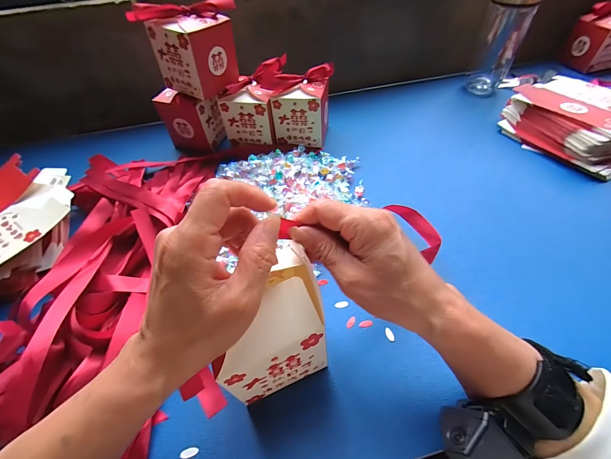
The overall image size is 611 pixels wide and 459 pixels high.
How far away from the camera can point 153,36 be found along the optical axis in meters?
0.388

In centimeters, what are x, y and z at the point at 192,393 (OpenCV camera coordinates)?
(-10.2, 14.8, 25.6)

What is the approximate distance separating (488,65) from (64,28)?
78.4 cm

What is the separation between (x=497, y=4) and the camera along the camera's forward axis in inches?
20.14

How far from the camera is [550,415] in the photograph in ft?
0.569

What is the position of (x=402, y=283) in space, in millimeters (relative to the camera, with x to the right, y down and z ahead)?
(60, 33, 174)

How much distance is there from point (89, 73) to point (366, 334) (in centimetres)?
62.5

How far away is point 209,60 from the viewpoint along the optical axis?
398 millimetres

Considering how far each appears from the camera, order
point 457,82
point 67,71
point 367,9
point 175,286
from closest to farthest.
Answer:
point 175,286 → point 67,71 → point 367,9 → point 457,82

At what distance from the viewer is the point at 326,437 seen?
0.750 feet

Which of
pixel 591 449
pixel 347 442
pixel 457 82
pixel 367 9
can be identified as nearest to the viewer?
pixel 591 449

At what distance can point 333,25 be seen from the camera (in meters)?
0.566

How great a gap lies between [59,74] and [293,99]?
1.371 ft

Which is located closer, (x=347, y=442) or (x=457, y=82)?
(x=347, y=442)

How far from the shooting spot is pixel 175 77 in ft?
1.371

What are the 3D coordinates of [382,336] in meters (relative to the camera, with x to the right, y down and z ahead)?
(0.076, 0.106, 0.280)

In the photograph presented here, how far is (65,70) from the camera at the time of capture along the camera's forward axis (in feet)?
1.616

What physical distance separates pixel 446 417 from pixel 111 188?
46.2 centimetres

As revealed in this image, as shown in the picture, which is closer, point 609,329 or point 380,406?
point 380,406

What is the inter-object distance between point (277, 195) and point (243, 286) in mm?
228

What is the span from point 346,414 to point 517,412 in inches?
4.83

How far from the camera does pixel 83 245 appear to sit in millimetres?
320

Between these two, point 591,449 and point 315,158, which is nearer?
point 591,449
